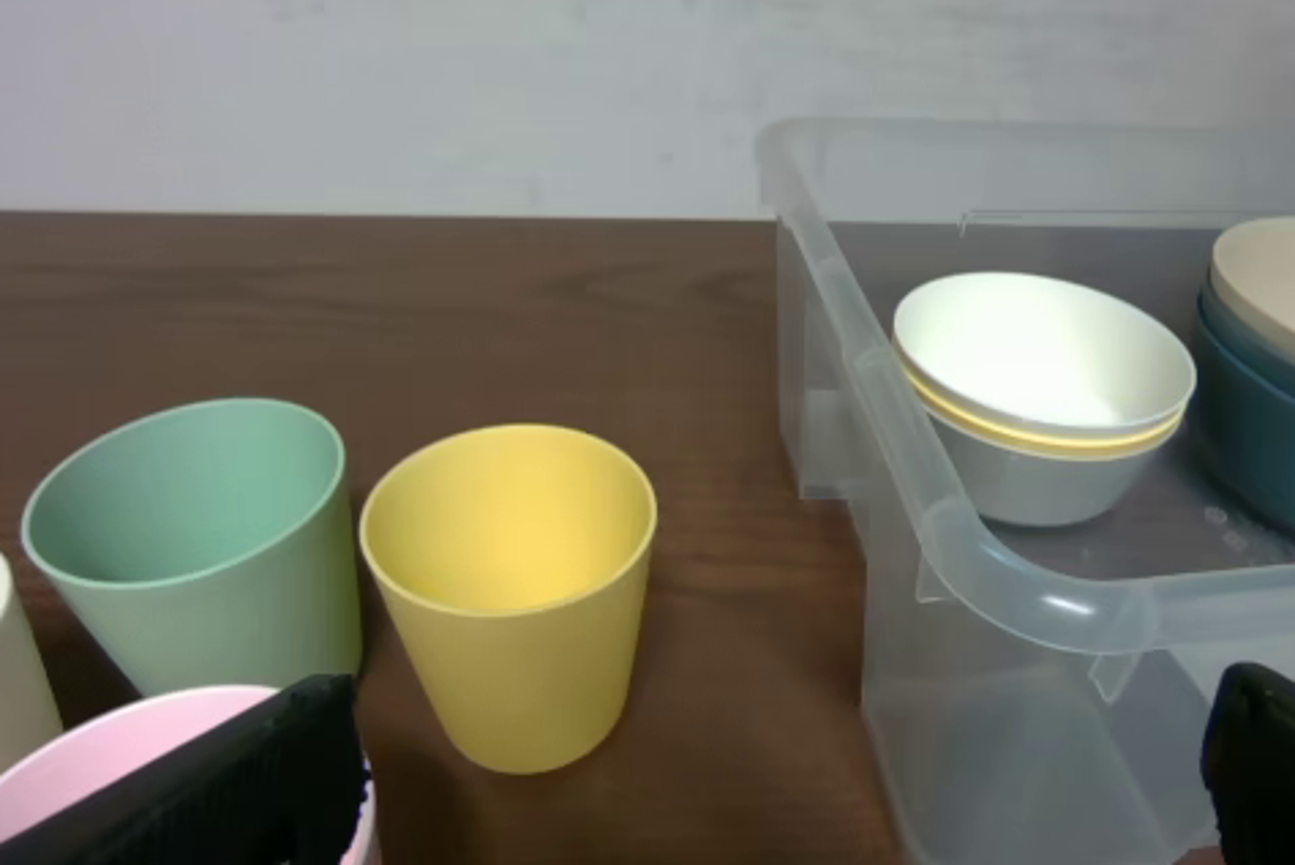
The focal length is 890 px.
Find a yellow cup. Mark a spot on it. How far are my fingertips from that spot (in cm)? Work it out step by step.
Where the fingertips would meet: at (757, 717), depth ≈ 9.5 cm
Yellow cup: at (511, 588), depth ≈ 28.3 cm
Forward = object depth - fingertip depth = 28.3 - 9.5 = 18.8 cm
Right of the fingertips ≈ -8.1 cm
Down from the fingertips ≈ 2.5 cm
Straight-line distance = sqrt(forward^2 + right^2 + down^2) = sqrt(18.8^2 + (-8.1)^2 + 2.5^2) = 20.6 cm
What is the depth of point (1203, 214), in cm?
41.0
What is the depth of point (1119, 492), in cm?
34.0
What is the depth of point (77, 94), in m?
0.52
